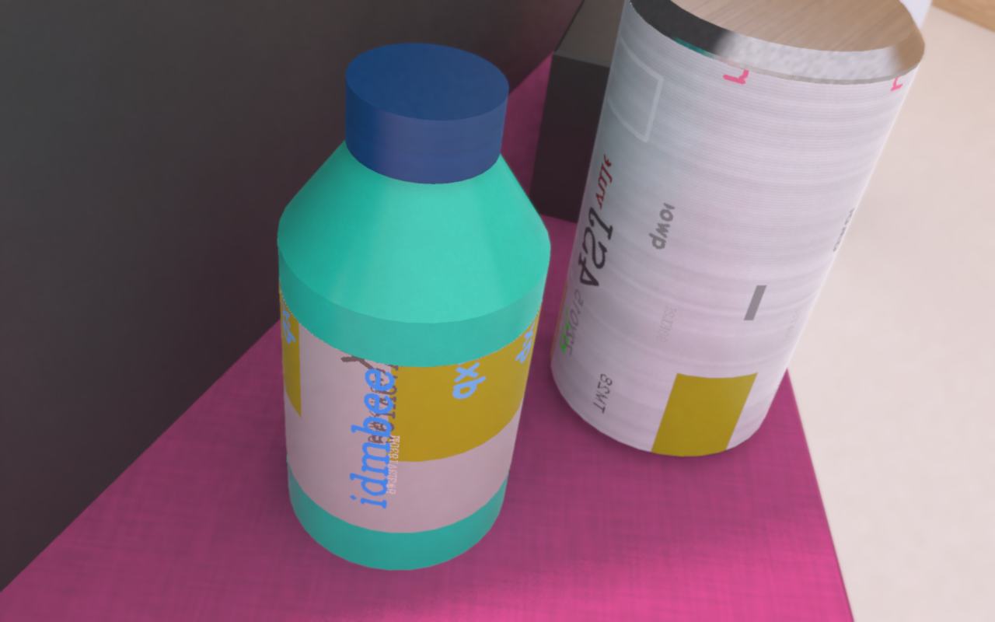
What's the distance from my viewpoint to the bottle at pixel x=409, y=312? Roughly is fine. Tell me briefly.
It's about 174 millimetres away.
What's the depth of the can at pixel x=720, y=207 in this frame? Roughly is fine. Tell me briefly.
That's 206 millimetres.
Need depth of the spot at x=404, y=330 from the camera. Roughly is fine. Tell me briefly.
175 millimetres from the camera.
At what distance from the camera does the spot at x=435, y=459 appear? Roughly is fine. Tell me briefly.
Close to 201 millimetres.
